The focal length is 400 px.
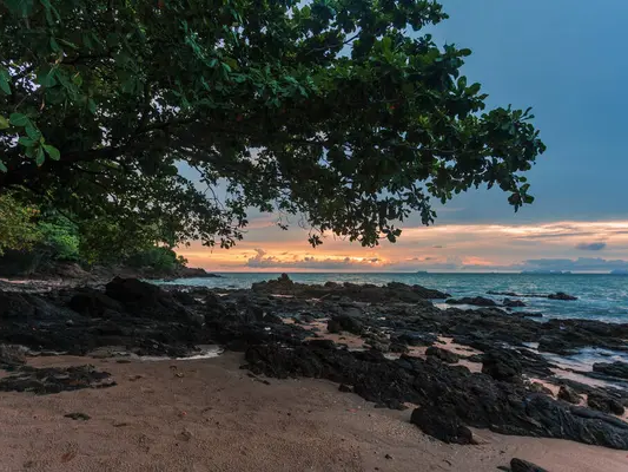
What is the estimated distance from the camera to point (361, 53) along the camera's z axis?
22.2ft

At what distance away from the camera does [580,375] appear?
1011 cm

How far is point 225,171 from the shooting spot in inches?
329

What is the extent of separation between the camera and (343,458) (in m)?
3.88

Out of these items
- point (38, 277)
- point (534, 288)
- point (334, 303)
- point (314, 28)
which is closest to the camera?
point (314, 28)

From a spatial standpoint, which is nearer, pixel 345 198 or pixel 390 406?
pixel 390 406

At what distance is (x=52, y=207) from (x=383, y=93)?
8994 mm

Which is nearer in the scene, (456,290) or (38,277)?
(38,277)

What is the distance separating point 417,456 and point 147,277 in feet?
228

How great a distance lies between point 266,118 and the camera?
18.2 feet

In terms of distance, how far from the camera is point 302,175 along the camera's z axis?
23.2 ft

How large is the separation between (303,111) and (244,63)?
6.02 feet

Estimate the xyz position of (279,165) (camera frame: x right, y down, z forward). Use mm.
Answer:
(-643, -1319, 7584)

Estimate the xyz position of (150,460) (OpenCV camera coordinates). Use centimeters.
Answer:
(-141, 194, 347)

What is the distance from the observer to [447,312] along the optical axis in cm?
2429

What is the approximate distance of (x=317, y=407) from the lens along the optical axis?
17.2 ft

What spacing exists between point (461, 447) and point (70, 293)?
1741 cm

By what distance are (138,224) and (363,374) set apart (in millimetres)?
7384

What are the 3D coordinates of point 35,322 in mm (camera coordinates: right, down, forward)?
(-6839, 2129, 9852)

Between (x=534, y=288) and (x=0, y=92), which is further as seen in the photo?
(x=534, y=288)

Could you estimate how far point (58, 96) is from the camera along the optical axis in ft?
11.0

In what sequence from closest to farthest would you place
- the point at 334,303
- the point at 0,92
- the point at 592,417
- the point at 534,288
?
the point at 0,92
the point at 592,417
the point at 334,303
the point at 534,288

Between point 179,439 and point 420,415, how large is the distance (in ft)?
9.41
